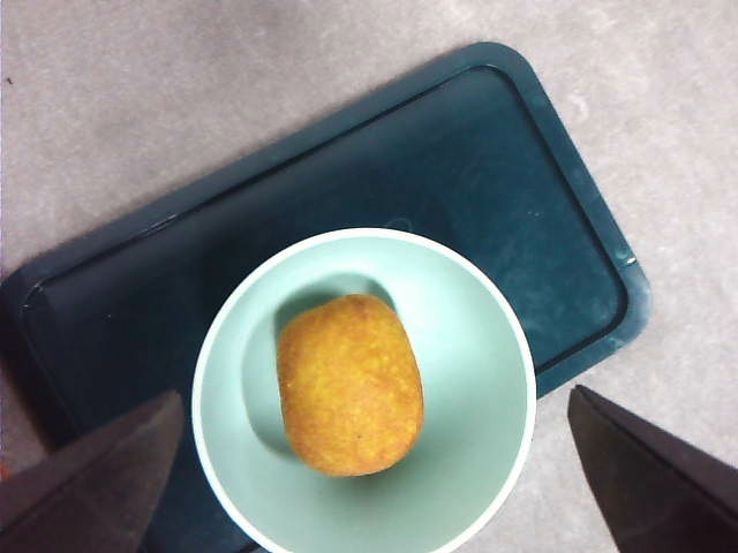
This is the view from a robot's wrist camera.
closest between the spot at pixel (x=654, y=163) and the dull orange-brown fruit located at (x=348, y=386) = The dull orange-brown fruit located at (x=348, y=386)
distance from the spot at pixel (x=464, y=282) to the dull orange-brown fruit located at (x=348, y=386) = 6 cm
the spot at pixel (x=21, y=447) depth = 22 cm
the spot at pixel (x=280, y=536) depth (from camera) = 19 cm
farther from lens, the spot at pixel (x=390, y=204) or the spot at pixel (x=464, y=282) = The spot at pixel (x=390, y=204)
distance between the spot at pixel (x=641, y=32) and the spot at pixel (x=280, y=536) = 29 cm
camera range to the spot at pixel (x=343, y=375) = 20 cm
